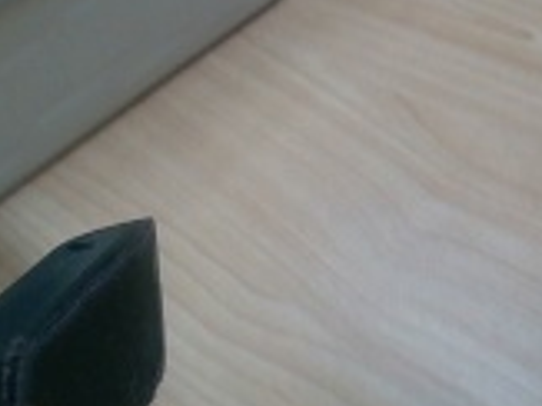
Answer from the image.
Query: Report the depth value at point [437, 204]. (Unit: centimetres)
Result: around 24.4 cm
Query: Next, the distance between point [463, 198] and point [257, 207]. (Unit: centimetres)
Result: around 7.4 cm
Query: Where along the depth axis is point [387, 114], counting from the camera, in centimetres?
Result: around 28.0 cm
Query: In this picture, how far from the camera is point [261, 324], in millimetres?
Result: around 232 mm
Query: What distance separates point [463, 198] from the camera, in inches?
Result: around 9.6 in
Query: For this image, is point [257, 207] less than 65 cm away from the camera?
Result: yes
